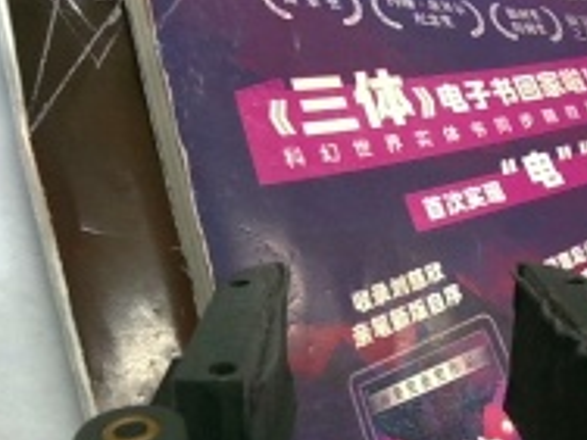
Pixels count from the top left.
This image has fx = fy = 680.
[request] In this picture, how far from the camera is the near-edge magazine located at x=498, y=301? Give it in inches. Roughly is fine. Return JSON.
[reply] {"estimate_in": 6}
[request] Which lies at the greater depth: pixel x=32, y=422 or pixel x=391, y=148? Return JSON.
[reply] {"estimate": "pixel x=391, y=148"}
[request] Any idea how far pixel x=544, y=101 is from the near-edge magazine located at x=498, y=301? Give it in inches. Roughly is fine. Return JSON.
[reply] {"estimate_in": 3}
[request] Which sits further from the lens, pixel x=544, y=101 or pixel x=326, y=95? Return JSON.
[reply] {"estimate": "pixel x=544, y=101"}
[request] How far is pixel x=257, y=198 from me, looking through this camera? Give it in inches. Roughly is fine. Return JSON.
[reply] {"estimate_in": 6}
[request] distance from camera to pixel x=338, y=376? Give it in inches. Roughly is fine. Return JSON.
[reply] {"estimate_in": 5}
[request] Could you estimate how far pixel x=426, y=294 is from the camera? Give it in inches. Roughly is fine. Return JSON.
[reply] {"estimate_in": 6}
